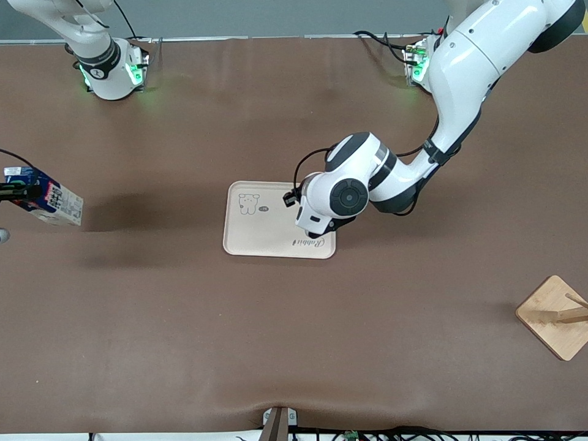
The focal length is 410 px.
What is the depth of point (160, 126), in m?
1.246
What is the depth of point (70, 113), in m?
1.265
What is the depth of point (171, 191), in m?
1.170
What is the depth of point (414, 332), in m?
1.016
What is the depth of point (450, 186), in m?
1.145
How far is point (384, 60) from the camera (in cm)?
132.0
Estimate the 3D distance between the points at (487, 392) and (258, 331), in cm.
56.7
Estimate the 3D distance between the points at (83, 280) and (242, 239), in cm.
43.8
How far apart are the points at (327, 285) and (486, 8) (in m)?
0.691
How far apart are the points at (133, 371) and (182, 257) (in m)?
0.306
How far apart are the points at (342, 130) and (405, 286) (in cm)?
49.9
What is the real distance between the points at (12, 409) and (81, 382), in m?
0.169
